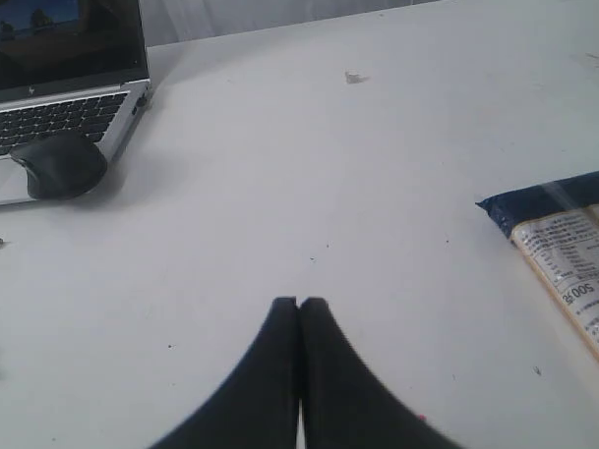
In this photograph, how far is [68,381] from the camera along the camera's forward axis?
28.5 centimetres

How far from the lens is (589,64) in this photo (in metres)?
0.471

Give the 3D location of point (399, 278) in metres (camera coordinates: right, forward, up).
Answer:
(0.062, 0.303, -0.033)

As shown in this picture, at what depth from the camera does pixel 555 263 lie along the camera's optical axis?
27.2 cm

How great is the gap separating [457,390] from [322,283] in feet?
0.331

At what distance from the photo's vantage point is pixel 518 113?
16.68 inches

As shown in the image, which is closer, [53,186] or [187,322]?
[187,322]

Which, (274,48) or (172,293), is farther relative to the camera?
(274,48)

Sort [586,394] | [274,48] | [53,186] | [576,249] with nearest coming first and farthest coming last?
[586,394]
[576,249]
[53,186]
[274,48]

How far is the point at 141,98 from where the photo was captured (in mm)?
538

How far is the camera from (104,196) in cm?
42.9

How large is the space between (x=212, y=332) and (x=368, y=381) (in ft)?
0.743

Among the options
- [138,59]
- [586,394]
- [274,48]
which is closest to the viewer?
[586,394]

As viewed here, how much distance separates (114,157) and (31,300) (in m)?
0.182

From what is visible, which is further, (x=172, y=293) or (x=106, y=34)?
(x=106, y=34)

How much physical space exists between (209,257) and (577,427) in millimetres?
233

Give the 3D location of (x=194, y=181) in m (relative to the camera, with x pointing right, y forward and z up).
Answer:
(-0.093, 0.424, 0.038)

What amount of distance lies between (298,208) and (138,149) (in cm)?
20.8

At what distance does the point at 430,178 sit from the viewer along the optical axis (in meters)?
0.374

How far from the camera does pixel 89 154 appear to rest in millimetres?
416

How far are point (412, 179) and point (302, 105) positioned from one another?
17.4cm

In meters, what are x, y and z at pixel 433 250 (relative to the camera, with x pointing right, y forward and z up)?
(0.087, 0.318, -0.016)

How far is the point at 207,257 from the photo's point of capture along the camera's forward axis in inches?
13.60
